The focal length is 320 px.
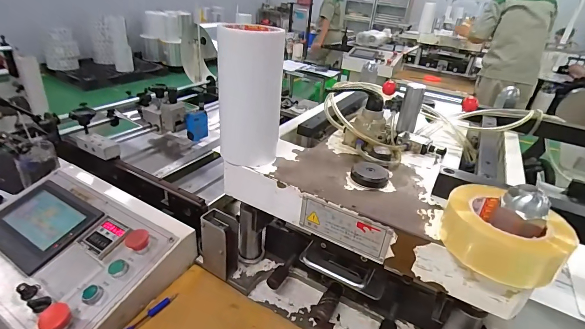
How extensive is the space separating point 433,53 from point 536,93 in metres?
0.780

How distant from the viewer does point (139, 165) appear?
2.844ft

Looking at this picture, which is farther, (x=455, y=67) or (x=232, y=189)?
(x=455, y=67)

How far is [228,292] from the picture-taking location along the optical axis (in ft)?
1.915

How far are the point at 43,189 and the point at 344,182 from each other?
67.1cm

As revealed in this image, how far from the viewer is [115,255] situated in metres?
0.563

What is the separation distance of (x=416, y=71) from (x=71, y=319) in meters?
2.787

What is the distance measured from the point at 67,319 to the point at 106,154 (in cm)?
41.5

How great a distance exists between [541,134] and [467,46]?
6.458ft

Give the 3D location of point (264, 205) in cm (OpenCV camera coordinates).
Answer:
(-4.7, 6.8, 52.3)

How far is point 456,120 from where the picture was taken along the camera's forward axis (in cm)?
83.0

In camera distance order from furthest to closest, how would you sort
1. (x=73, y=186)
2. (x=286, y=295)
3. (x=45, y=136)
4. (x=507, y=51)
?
1. (x=507, y=51)
2. (x=45, y=136)
3. (x=73, y=186)
4. (x=286, y=295)

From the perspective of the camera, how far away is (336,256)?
57.3 centimetres

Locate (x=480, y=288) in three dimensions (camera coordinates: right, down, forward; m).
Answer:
(0.225, 0.149, 0.380)

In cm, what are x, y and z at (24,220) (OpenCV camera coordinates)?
(-52.8, 11.0, 62.5)

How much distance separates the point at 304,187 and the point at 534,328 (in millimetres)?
421

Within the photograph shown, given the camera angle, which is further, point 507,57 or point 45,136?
point 507,57

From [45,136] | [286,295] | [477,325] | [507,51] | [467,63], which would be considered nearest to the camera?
[477,325]

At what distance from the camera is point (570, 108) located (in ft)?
6.564

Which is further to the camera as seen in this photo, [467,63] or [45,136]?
[467,63]

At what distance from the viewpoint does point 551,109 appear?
2.152 metres

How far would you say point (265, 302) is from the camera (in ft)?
1.912

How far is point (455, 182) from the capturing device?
466mm
